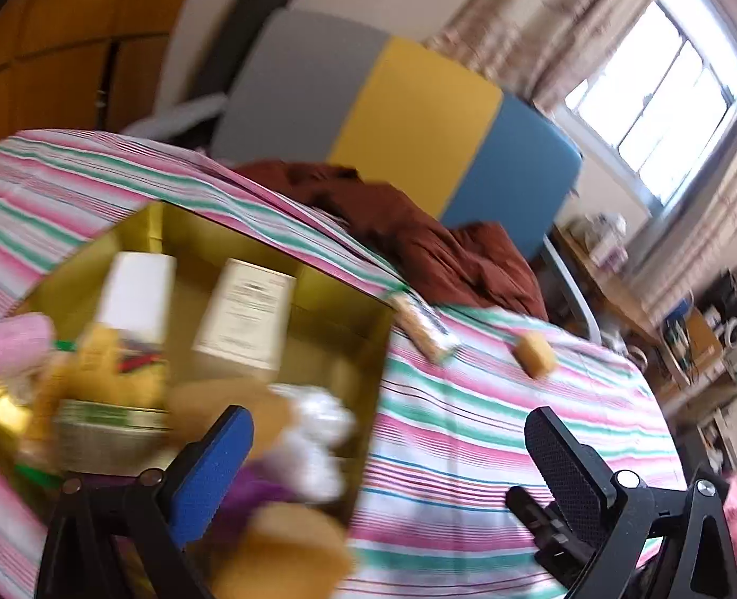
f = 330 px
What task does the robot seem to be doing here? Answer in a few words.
Sorting or picking assorted items

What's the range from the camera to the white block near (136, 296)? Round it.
23 centimetres

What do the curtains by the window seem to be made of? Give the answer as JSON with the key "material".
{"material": "fabric"}

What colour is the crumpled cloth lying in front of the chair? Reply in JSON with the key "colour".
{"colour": "reddish brown"}

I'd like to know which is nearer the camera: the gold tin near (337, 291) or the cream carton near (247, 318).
the cream carton

